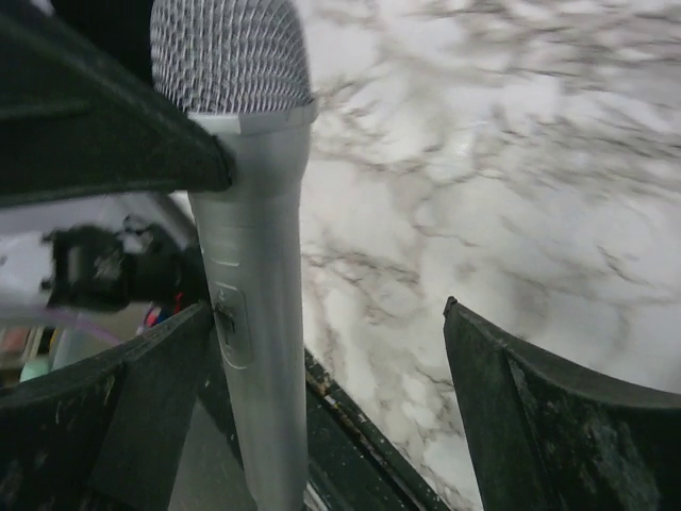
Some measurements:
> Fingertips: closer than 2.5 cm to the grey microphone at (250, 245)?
no
